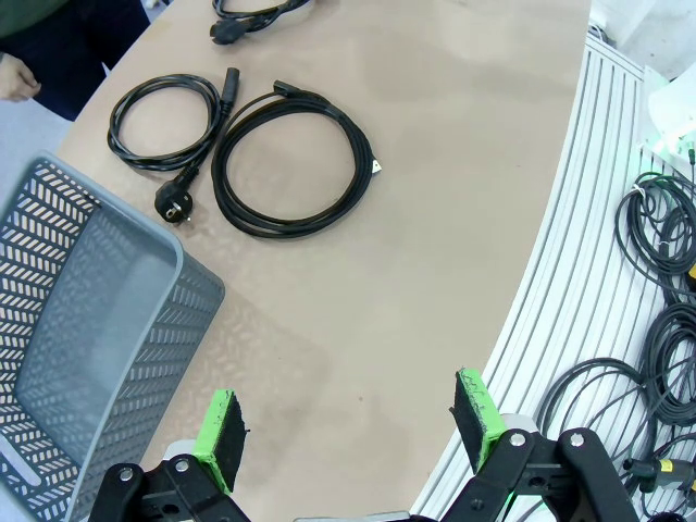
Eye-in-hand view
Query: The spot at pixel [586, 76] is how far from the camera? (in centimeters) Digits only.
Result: 61
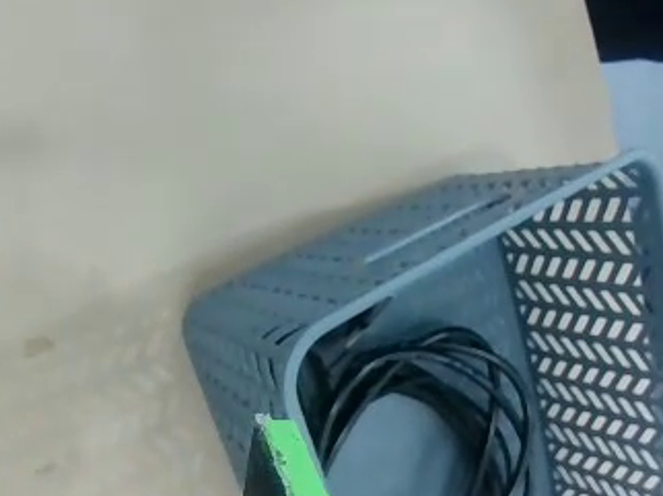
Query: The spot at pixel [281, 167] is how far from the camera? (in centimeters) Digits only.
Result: 34
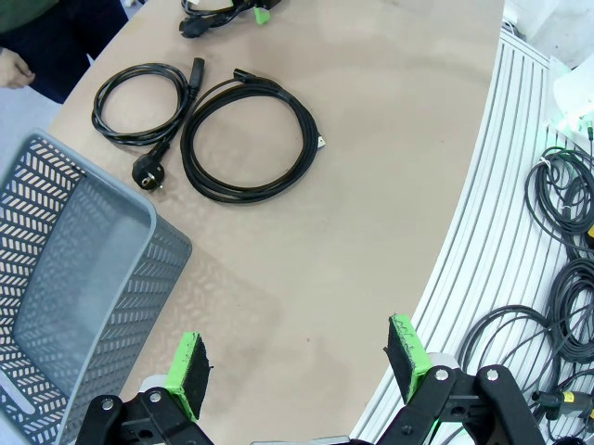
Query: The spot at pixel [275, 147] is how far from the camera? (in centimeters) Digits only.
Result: 40
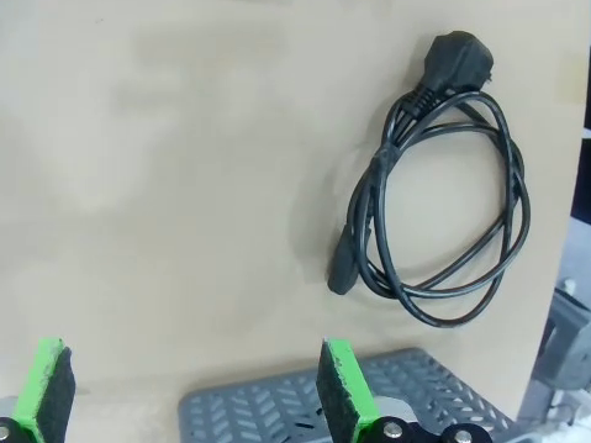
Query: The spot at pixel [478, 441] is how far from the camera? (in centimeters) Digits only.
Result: 9
